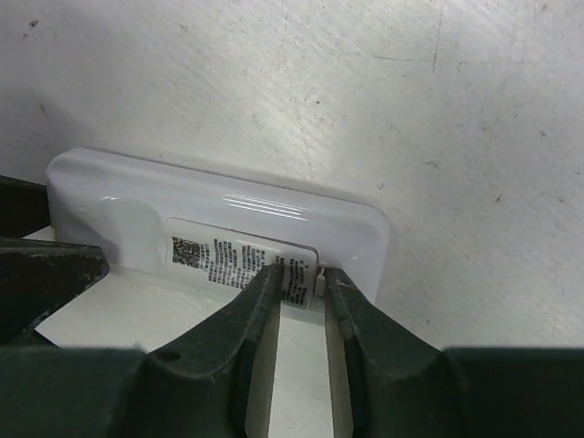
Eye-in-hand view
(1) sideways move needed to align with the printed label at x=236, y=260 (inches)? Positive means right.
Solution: -0.9
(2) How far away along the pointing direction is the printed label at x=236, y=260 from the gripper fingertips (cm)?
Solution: 0.6
